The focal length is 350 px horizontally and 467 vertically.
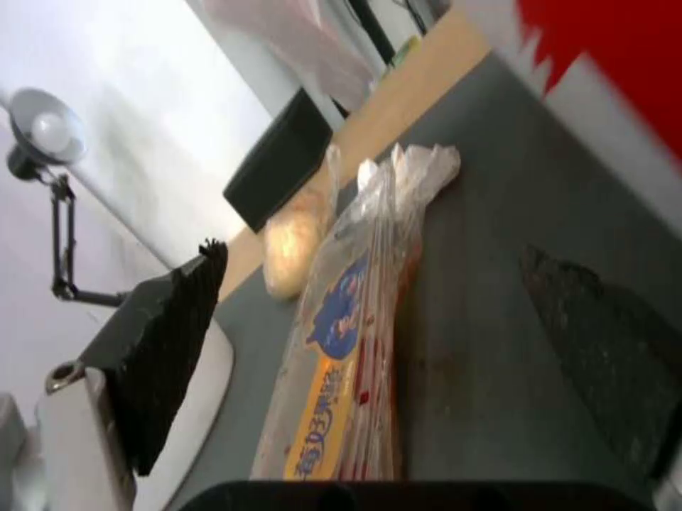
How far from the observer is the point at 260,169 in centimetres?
65.5

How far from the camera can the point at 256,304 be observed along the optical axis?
1.575ft

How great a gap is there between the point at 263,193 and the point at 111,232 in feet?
1.88

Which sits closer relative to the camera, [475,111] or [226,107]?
[475,111]

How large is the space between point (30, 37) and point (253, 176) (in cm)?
58.8

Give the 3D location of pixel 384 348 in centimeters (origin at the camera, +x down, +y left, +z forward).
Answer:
(3.6, -2.2, 17.8)

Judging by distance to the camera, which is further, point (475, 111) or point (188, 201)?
point (188, 201)

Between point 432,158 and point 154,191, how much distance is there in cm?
86.4

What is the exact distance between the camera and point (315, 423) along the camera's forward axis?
18.2cm

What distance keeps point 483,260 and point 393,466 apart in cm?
10.8

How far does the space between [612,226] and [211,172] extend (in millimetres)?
838

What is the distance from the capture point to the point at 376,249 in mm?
234

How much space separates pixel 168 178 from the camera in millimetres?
885

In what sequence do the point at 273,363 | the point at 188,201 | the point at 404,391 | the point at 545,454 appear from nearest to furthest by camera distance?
the point at 545,454 → the point at 404,391 → the point at 273,363 → the point at 188,201

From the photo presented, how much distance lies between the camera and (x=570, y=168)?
0.638ft

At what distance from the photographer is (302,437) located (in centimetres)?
18.2

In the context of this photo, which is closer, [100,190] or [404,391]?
[404,391]

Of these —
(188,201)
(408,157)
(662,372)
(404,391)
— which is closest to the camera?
(662,372)

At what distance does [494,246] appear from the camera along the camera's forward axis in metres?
0.21

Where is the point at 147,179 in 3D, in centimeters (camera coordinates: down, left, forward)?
(-15.1, 51.1, 90.2)

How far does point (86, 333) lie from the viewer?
1.17 meters

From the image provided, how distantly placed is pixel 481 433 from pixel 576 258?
7.6 cm

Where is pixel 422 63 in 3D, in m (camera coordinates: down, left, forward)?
(-0.217, -0.120, 0.520)
